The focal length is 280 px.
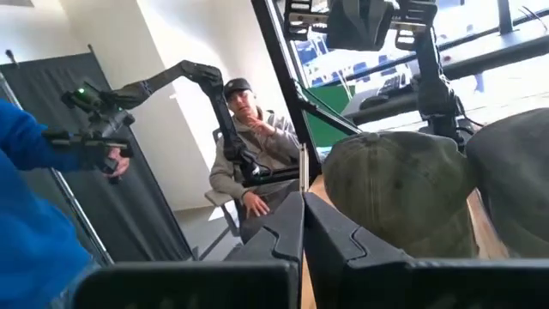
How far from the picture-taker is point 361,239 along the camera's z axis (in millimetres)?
67

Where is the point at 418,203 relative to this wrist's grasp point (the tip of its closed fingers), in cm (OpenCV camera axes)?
(15.0, 3.9, 20.9)

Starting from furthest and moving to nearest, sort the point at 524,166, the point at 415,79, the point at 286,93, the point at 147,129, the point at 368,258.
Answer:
the point at 147,129
the point at 286,93
the point at 415,79
the point at 524,166
the point at 368,258

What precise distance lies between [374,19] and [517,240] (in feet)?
0.918

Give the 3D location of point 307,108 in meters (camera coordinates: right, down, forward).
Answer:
(0.081, -0.130, 0.795)

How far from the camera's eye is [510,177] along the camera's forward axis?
265 millimetres

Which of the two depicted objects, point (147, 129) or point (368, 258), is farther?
point (147, 129)

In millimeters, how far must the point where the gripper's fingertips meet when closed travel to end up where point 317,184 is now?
699

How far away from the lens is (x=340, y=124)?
786 mm

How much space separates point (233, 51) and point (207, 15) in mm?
461

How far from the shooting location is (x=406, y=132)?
34.3 cm

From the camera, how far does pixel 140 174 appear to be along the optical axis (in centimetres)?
214.0

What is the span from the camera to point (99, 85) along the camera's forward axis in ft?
6.322

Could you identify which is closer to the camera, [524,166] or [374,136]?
[524,166]

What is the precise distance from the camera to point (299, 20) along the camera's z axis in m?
0.347

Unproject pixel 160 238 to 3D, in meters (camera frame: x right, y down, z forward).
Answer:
(-0.977, 0.695, 2.265)

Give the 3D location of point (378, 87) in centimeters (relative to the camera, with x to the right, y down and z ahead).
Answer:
(50.7, -33.6, 140.9)

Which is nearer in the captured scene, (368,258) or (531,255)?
(368,258)

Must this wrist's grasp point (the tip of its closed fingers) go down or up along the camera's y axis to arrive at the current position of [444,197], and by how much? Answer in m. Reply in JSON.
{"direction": "down", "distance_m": 0.032}

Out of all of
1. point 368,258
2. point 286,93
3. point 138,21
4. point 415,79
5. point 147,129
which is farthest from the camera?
point 147,129

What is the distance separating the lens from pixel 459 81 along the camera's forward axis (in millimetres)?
1031

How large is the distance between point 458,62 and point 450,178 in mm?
909

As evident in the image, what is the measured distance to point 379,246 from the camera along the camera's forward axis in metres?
0.063

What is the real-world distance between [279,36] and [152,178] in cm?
186.1

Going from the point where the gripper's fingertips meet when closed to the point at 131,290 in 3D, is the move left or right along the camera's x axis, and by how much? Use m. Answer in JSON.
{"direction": "left", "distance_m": 0.029}

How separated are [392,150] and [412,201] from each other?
6.3 cm

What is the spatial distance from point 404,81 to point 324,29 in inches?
43.06
